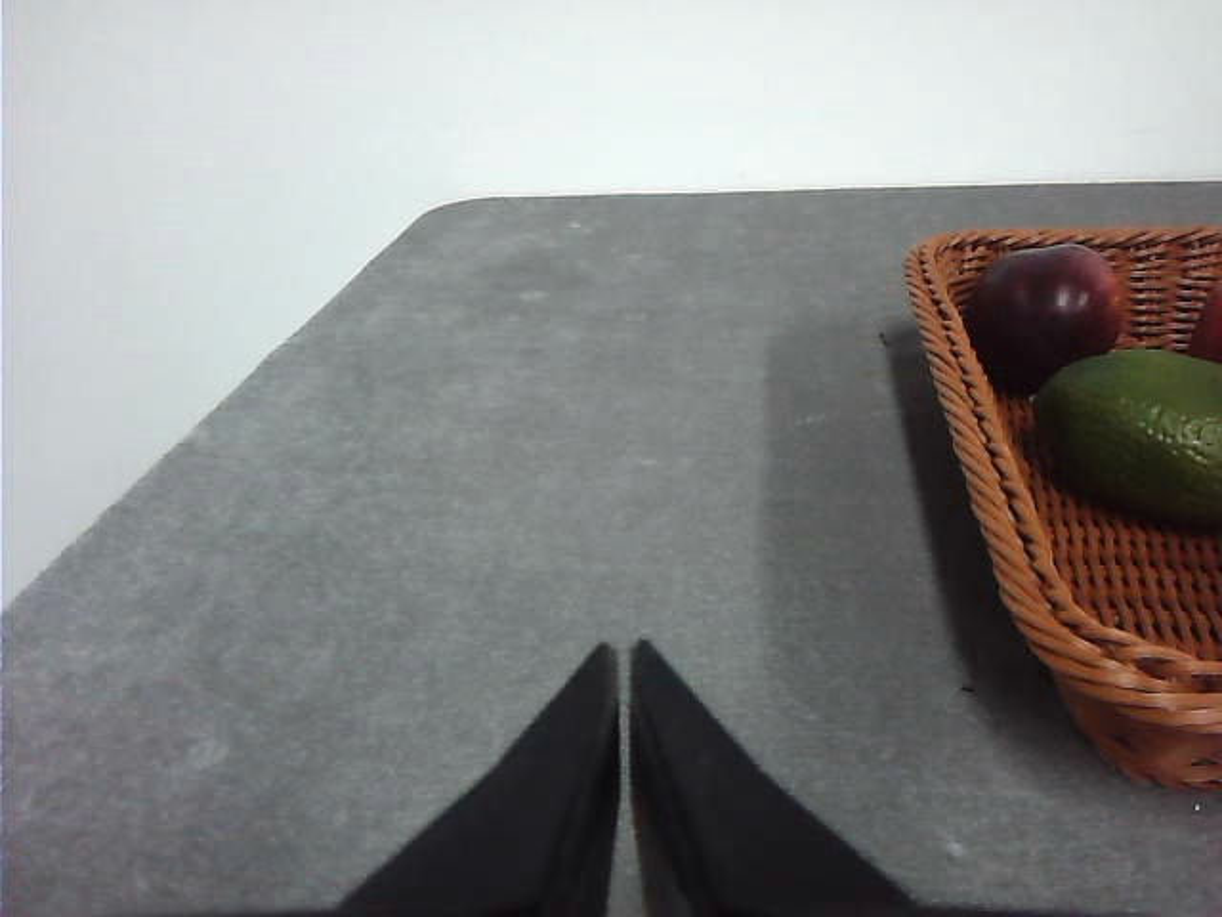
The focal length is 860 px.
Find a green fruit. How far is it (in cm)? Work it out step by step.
Pixel: (1127, 419)
Endpoints: (1128, 350), (1128, 507)
Apparent size = 507 - 350 = 157 px
Actual size ~ 5.5 cm
Distance from the camera = focal length * actual size / apparent size = 860 * 5.5 / 157 = 30.1 cm
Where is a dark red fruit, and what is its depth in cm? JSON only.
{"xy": [1041, 314], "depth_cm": 35.5}
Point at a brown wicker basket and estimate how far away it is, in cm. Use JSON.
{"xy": [1110, 593], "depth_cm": 27.6}
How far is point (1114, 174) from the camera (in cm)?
66.8
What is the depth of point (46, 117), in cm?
73.0
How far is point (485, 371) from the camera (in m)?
0.460
